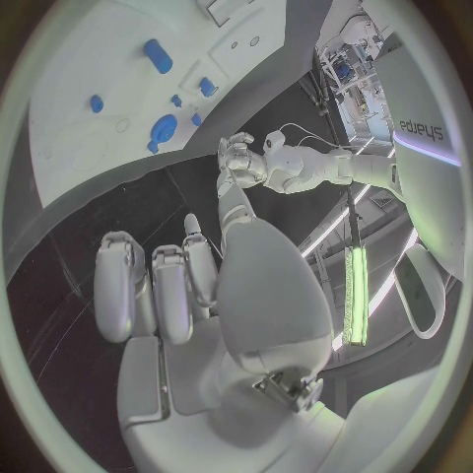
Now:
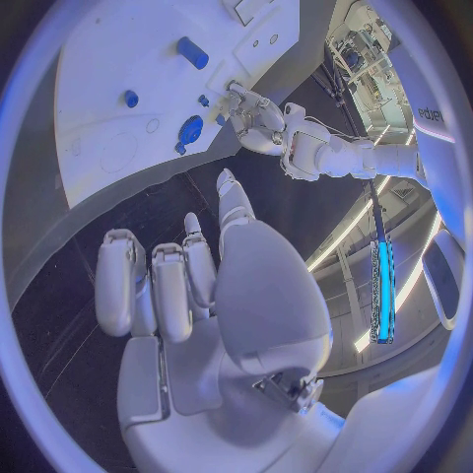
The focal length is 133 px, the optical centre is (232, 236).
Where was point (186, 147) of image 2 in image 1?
[159, 145]
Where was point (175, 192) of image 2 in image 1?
[153, 188]
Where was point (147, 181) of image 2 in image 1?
[119, 179]
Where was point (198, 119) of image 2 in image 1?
[171, 119]
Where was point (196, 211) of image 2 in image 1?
[173, 208]
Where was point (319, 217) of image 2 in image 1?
[297, 220]
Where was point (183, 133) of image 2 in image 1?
[155, 132]
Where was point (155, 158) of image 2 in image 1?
[126, 156]
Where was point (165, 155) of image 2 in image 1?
[136, 153]
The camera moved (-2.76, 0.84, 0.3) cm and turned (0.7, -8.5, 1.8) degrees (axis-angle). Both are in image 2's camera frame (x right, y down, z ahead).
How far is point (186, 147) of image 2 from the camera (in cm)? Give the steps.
Same point in image 1: (159, 145)
Lens distortion: too large to triangulate
Depth ~ 30.3 cm
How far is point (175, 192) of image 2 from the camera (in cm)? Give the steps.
Same point in image 1: (153, 188)
Lens distortion: too large to triangulate
Depth ~ 78.8 cm
